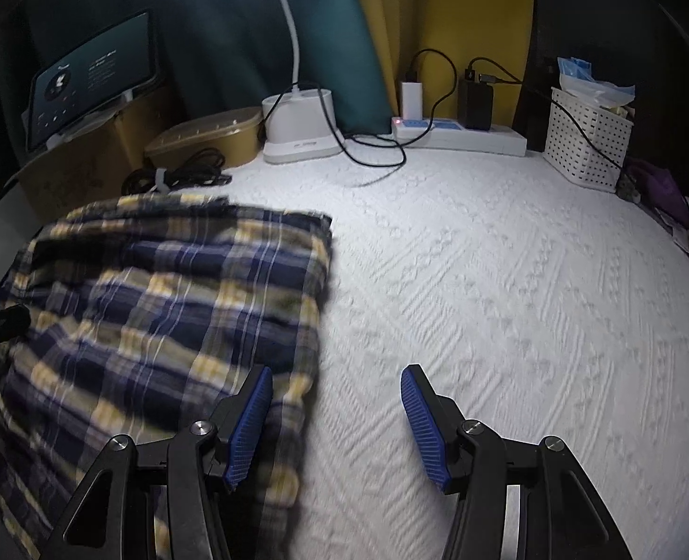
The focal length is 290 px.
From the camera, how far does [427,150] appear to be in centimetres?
33.3

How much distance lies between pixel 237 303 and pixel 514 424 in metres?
0.149

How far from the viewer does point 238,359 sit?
0.119 m

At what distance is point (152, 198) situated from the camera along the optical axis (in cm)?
15.7

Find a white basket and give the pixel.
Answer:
(570, 150)

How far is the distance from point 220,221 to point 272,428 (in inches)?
4.74

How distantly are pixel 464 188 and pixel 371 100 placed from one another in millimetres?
186

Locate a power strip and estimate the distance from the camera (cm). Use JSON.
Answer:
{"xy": [460, 134], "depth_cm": 32.0}

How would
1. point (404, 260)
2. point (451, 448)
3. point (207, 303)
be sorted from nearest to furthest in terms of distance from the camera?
point (451, 448)
point (207, 303)
point (404, 260)

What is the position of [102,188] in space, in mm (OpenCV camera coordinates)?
(-339, -138, 288)

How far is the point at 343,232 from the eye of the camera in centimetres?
21.8

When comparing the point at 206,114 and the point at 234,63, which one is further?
the point at 206,114

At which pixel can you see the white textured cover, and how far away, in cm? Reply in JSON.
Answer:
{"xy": [504, 306], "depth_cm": 16.0}

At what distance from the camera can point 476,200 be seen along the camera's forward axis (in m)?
0.243

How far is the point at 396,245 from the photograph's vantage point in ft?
0.672

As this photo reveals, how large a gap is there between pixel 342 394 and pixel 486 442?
7.8 centimetres

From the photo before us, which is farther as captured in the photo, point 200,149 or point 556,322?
point 200,149

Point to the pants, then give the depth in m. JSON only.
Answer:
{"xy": [165, 306], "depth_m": 0.134}

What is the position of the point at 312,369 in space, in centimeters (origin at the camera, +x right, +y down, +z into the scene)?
(-1.5, 4.1, 12.9)

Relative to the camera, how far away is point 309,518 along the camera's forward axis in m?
0.089

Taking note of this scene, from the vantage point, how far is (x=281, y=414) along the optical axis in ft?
0.351
